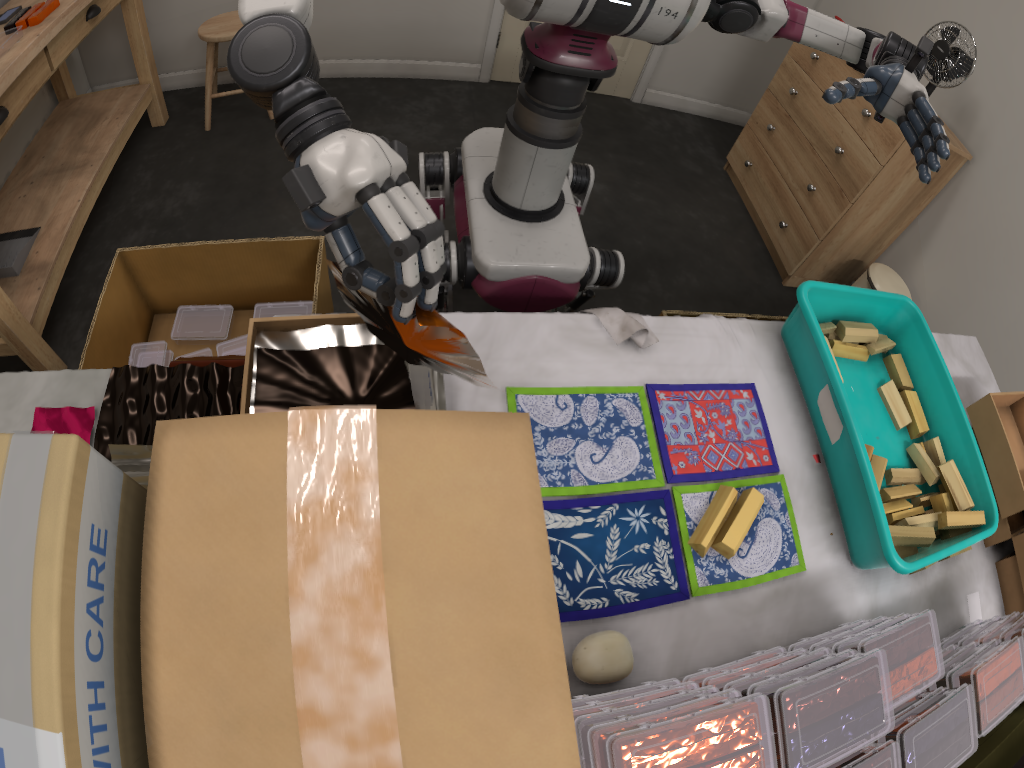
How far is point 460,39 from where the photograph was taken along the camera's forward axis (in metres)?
2.169

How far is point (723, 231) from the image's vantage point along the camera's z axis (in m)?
2.177

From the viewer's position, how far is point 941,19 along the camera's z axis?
4.292 ft

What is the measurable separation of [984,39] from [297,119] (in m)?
2.416

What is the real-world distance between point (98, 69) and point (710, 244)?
122.95 inches

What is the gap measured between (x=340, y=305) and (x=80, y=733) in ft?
5.050

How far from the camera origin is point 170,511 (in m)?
0.279

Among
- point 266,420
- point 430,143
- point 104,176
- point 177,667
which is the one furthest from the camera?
point 430,143

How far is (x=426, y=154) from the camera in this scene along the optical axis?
4.252 feet

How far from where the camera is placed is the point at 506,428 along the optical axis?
352 millimetres

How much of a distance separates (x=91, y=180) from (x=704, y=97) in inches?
117.88

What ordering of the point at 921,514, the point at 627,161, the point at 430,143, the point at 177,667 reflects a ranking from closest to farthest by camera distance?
1. the point at 177,667
2. the point at 921,514
3. the point at 430,143
4. the point at 627,161

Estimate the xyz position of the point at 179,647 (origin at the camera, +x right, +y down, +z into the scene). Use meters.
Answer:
(-0.195, 0.155, 0.243)

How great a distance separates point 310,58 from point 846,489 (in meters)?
0.871

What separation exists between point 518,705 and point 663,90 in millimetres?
3010

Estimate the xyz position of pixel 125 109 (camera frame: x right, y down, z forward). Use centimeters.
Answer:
(-159.3, -113.2, 157.7)

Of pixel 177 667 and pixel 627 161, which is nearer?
pixel 177 667

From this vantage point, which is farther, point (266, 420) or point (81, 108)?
point (81, 108)

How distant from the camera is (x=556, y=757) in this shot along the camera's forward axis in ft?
0.845

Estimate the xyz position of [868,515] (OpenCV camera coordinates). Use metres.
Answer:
(0.526, 0.194, 0.646)

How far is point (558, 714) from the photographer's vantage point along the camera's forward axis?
271 mm

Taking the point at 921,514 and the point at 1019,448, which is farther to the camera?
the point at 1019,448

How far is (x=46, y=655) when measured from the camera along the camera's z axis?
0.174 meters
